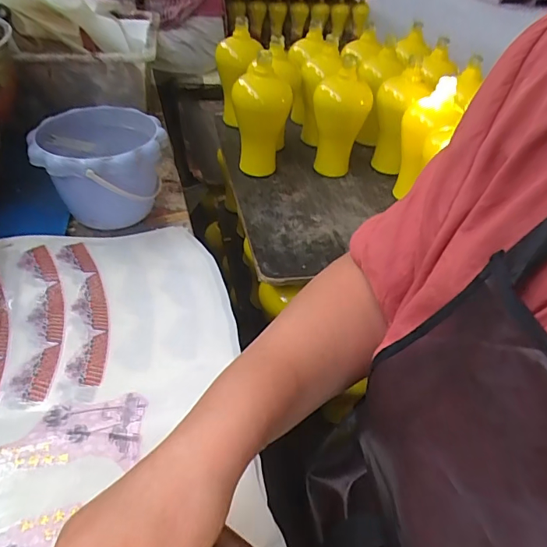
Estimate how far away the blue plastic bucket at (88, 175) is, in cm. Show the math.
Endpoints: (27, 146), (164, 146)
Physical size ≈ 17.6 cm
Size in pixels = 164 - 27 = 137 px
Focal length ≈ 450 px
Depth = focal length × physical size / size in pixels = 450 × 17.6 / 137 = 57.8 cm
